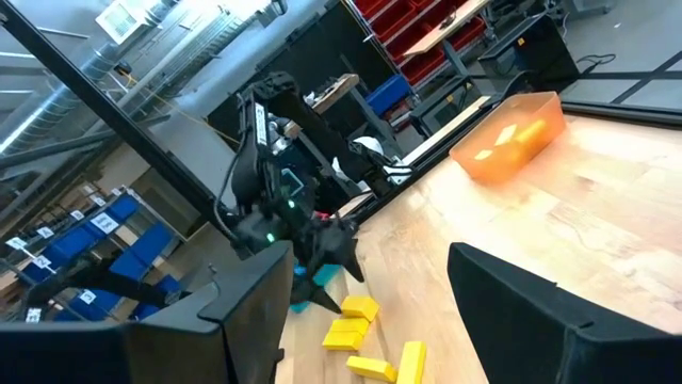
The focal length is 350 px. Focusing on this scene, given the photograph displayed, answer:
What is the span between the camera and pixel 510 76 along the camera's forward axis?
94.12 inches

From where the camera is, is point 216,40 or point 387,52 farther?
point 216,40

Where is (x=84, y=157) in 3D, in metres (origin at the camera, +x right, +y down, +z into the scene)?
(-3.402, -0.477, 4.498)

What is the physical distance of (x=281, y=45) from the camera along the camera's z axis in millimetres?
4613

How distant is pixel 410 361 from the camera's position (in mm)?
434

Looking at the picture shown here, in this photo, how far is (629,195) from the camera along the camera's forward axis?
42.3 cm

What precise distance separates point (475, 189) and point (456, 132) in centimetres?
26.3

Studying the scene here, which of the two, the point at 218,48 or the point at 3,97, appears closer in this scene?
the point at 3,97

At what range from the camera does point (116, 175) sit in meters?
4.683

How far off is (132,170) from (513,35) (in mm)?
4786

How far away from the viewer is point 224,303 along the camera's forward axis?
0.210 ft

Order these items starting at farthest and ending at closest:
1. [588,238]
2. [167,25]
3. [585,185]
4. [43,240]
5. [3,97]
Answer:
1. [167,25]
2. [3,97]
3. [43,240]
4. [585,185]
5. [588,238]

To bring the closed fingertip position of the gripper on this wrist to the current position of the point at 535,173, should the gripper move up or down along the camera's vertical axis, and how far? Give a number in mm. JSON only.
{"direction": "up", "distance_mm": 52}

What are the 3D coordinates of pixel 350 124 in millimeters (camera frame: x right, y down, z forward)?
(74, -667, 3324)

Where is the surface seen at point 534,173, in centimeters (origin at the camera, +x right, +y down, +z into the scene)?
(32.5, -3.4, 57.8)

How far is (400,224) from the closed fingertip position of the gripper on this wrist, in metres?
0.650

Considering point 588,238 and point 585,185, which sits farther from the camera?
point 585,185

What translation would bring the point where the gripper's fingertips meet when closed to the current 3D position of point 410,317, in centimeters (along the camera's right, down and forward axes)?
(9.2, 16.6, 40.3)

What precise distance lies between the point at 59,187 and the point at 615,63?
19.576 ft

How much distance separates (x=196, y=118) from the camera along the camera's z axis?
16.402 ft

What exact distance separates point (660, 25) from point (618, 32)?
30.3 cm

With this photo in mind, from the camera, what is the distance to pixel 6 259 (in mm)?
2838

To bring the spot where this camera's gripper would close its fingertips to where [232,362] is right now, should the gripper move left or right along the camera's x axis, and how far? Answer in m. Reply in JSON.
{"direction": "left", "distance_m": 0.030}

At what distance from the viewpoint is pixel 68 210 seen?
3.462 meters

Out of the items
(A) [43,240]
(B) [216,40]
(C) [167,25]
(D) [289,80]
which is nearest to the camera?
(D) [289,80]

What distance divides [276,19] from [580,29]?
3.655m

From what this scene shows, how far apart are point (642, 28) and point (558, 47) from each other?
575mm
